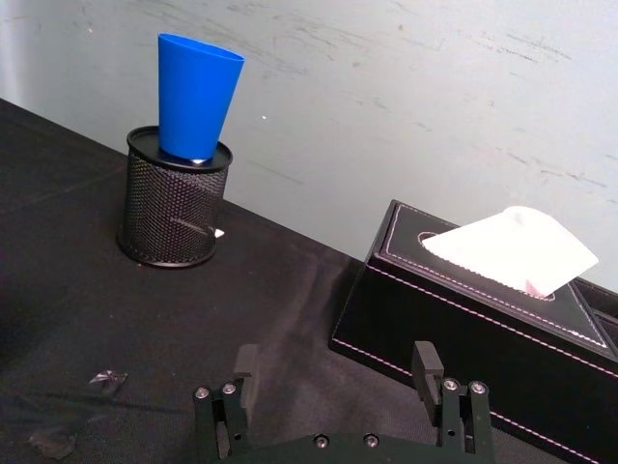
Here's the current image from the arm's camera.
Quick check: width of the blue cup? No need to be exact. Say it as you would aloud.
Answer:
five centimetres
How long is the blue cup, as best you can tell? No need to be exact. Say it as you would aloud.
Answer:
nine centimetres
